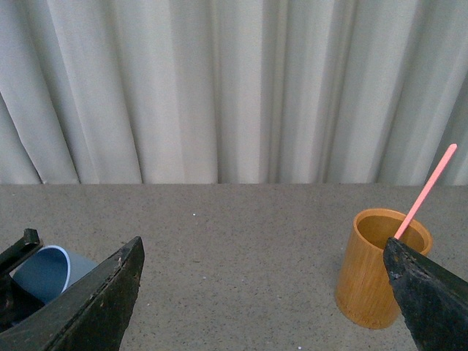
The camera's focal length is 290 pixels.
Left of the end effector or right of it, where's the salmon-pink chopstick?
Right.
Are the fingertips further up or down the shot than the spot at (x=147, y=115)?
Down.
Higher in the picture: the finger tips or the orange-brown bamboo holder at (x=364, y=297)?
The finger tips.
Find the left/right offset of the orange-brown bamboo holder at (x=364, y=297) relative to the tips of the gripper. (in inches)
5.7 in right.
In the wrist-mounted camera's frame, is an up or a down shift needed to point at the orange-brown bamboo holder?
Down.
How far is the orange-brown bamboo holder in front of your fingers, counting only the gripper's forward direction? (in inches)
Around 5.9 in.
